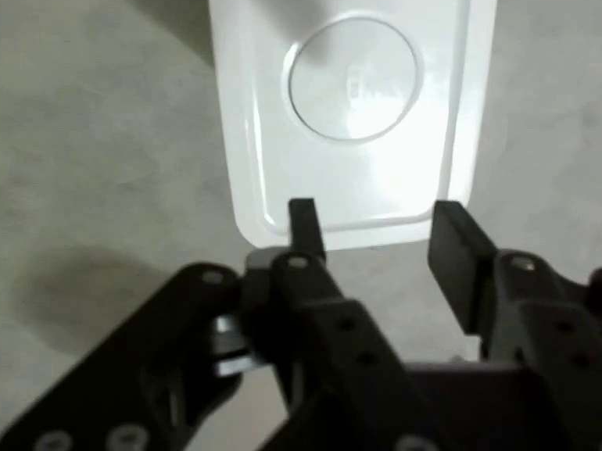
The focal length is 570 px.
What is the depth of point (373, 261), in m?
0.48
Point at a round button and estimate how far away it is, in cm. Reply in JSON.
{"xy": [353, 80], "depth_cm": 22.7}
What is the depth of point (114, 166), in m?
0.42
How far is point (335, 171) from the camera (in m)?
0.25
